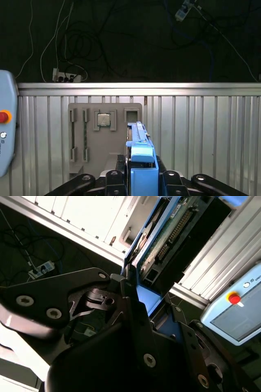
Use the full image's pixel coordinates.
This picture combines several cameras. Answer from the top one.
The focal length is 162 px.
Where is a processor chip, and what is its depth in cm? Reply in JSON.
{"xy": [104, 119], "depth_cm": 44.1}
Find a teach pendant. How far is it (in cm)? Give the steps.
Position in the image: (6, 127)
Edges: (9, 72), (9, 165)
Apparent span = 165 − 72 = 93 px
Physical span ≈ 25.7 cm
Distance from the camera = focal length × physical span ÷ apparent span = 162 × 25.7 ÷ 93 = 44.8 cm
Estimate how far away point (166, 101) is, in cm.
45.9
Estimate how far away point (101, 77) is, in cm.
129.7
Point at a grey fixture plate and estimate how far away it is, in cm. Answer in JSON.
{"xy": [82, 139], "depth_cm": 45.3}
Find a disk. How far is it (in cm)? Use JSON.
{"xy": [139, 144], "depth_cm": 13.7}
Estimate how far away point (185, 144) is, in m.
0.46
